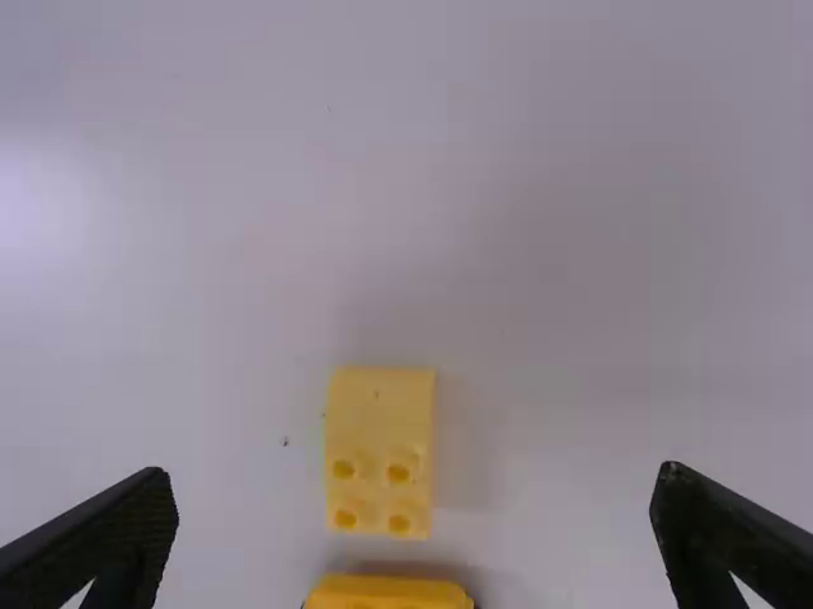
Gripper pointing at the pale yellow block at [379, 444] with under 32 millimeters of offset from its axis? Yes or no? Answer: yes
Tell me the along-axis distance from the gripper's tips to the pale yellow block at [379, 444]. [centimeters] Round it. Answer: ~4 centimeters
